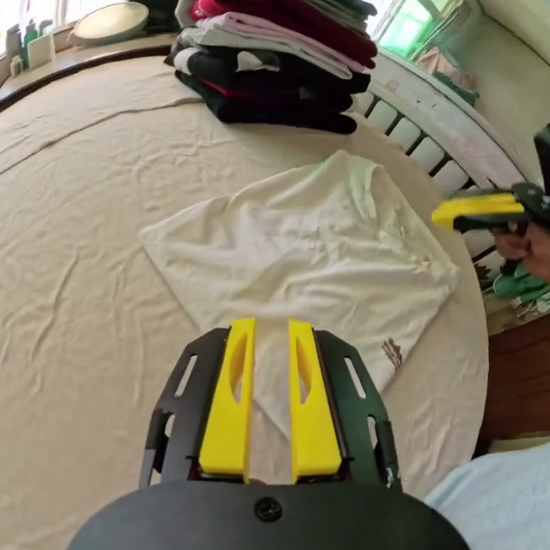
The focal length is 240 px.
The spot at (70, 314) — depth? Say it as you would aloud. nineteen centimetres
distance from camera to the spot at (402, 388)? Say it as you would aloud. twenty-six centimetres
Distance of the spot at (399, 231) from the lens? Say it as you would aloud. thirty-eight centimetres
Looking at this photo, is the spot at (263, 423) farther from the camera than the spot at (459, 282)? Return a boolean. false
